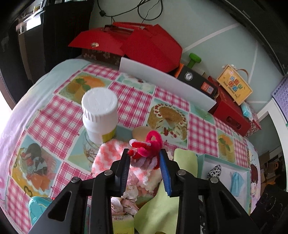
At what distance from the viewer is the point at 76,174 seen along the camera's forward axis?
15.7 centimetres

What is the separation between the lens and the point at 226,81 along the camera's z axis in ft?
1.489

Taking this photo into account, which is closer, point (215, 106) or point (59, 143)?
point (59, 143)

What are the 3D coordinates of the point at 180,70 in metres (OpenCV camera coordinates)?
(0.128, -0.186, 0.334)

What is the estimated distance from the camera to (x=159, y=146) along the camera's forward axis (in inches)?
4.85

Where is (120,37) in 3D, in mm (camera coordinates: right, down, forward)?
(-103, -381, 368)

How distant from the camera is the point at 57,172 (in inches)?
5.66

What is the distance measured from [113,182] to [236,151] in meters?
0.460

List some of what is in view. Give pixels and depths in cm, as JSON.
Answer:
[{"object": "egg", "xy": [141, 132], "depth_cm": 22.6}, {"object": "white pill bottle", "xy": [100, 115], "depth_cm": 12.6}, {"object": "pink-and-white knit cloth", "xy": [108, 155], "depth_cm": 17.9}, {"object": "white board", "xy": [165, 82], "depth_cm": 37.4}]

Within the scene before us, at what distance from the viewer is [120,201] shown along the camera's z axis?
136 millimetres

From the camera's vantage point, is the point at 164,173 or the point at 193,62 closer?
the point at 164,173

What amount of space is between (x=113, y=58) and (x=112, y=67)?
0.050 meters

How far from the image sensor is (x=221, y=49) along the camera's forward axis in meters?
0.405

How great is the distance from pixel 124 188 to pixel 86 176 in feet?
0.433

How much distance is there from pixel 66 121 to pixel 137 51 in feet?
1.039

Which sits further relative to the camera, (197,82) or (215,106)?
(215,106)

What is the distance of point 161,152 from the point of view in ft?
0.362

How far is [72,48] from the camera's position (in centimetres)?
39.2
